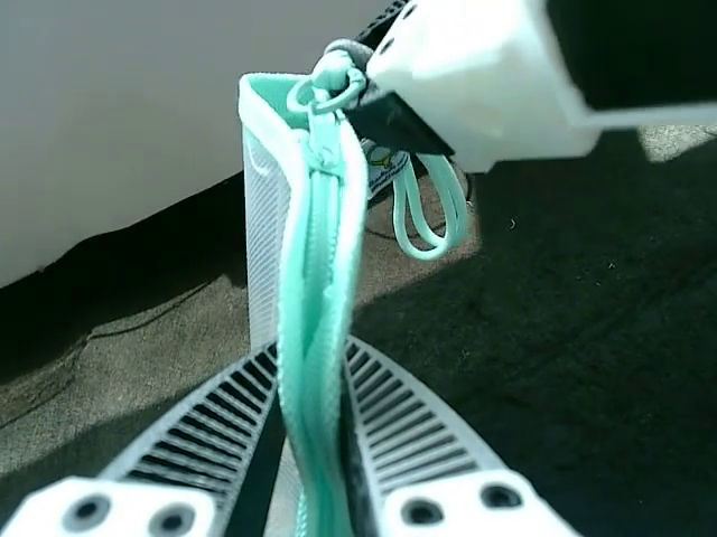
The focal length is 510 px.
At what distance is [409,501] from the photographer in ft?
0.232

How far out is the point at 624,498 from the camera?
0.748 ft

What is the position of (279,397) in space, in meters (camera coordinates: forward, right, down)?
(0.105, -0.014, 0.028)

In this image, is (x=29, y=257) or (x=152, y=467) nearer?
(x=152, y=467)

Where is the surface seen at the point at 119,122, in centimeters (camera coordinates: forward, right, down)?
(37.1, -16.5, -10.0)

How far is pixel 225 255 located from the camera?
1.074 ft

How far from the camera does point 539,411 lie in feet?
0.832

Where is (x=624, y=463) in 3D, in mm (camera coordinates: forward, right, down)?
(235, 127, 93)

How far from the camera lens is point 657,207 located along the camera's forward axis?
0.273 m

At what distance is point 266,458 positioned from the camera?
94 millimetres

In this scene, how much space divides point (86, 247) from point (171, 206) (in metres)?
0.063

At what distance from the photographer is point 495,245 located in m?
0.293

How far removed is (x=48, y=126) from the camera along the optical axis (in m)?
0.374

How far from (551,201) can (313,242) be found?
0.219m

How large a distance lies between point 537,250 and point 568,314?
3.9 cm

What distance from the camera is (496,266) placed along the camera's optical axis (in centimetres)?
28.9

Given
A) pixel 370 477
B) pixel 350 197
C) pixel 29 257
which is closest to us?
pixel 370 477

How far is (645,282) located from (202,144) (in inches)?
11.22

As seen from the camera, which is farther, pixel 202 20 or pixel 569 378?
pixel 202 20

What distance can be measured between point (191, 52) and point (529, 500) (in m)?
0.386

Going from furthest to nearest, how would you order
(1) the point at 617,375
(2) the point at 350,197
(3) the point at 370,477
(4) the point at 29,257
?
(4) the point at 29,257 > (1) the point at 617,375 > (2) the point at 350,197 > (3) the point at 370,477

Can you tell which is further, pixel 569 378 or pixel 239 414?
pixel 569 378

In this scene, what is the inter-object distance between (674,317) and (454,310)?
0.350 feet
